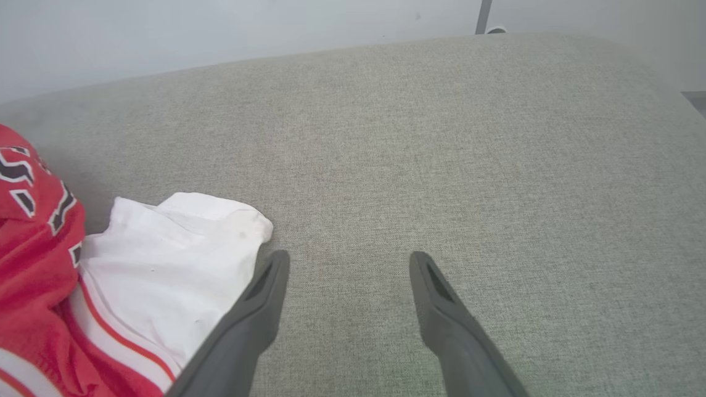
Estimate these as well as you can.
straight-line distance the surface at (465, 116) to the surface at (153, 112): 293 mm
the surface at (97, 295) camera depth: 171 mm
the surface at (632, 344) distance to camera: 154 mm
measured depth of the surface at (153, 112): 291 mm
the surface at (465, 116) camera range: 257 mm
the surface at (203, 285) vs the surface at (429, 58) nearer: the surface at (203, 285)
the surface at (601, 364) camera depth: 151 mm
